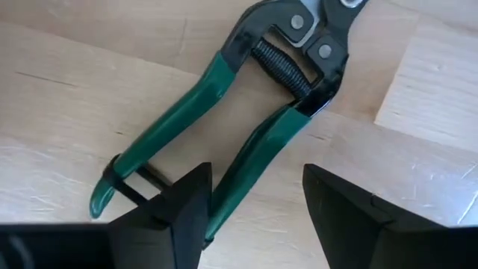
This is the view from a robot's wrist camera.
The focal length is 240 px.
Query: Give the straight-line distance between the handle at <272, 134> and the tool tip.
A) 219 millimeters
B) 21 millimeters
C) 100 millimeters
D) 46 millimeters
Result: B) 21 millimeters
